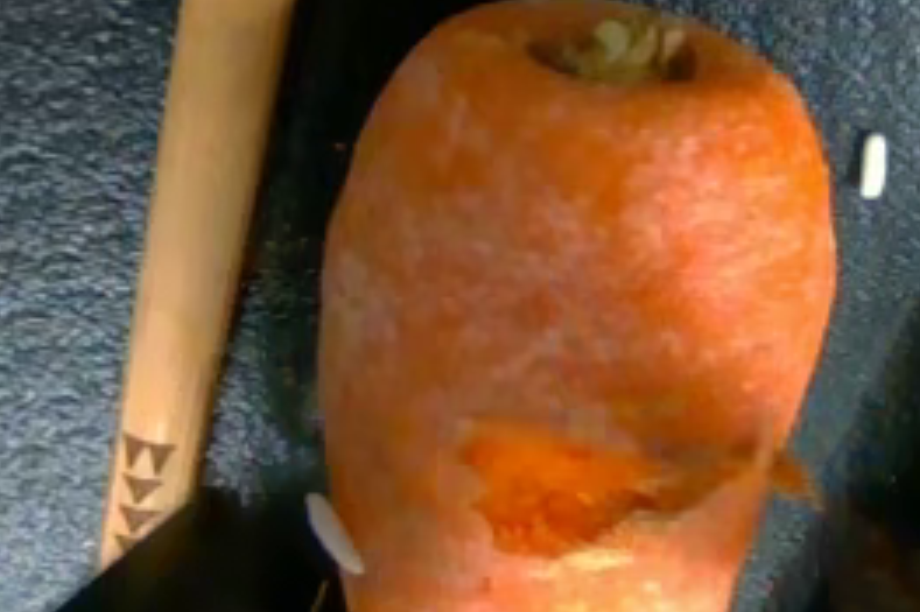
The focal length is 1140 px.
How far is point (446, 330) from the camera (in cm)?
6.8
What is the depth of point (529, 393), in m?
0.066
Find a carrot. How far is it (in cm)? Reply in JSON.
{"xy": [585, 246], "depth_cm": 6.4}
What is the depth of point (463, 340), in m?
0.068
